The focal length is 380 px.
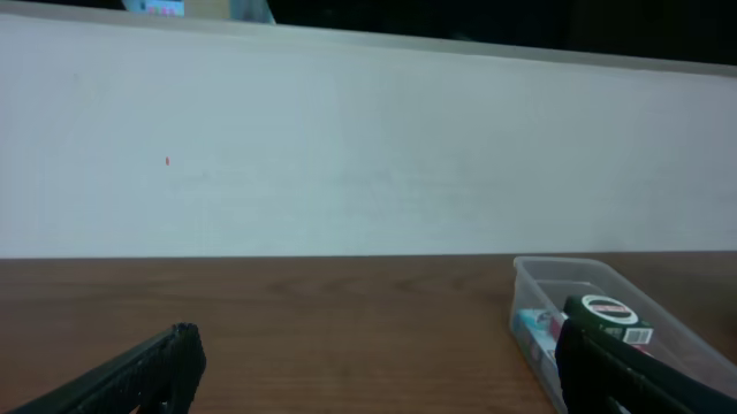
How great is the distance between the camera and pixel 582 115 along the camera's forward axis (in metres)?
0.66

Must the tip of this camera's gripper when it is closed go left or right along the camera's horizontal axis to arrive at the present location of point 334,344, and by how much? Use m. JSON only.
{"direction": "left", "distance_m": 0.043}

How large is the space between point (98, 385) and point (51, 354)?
49.7 centimetres

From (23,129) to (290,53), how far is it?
0.41 metres

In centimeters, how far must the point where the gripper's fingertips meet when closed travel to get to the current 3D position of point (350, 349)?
39.5

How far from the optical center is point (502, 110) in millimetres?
638

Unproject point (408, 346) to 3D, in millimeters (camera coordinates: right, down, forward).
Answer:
(49, 176, 475)

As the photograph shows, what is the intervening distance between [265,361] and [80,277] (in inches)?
14.14

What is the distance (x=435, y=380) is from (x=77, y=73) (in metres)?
0.65

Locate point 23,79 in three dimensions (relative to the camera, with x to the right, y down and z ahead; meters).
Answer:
(-0.498, -0.185, 0.533)

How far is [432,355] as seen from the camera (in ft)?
1.52

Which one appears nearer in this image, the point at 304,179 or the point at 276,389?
the point at 276,389

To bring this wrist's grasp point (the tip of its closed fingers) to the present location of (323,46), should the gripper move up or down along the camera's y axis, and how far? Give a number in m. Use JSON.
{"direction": "up", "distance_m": 0.281}

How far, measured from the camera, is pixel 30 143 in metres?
0.56

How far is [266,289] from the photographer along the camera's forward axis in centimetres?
57.4

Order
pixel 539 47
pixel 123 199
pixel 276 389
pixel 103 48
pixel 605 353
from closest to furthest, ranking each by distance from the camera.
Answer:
pixel 605 353, pixel 276 389, pixel 103 48, pixel 123 199, pixel 539 47

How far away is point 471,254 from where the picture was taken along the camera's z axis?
72.8 centimetres

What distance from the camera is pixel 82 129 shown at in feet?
1.85

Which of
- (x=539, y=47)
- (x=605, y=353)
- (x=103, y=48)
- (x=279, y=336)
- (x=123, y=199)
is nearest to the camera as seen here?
(x=605, y=353)

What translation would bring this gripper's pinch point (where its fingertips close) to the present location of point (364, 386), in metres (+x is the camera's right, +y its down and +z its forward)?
(-0.005, 0.162, 0.314)

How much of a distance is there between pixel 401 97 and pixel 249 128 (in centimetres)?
24.9

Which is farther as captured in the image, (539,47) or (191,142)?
(539,47)

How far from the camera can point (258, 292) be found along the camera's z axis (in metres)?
0.56

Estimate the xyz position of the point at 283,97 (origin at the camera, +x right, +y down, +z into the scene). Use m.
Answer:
(-0.135, -0.174, 0.585)

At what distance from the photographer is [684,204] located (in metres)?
0.77

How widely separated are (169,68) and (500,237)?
0.63m
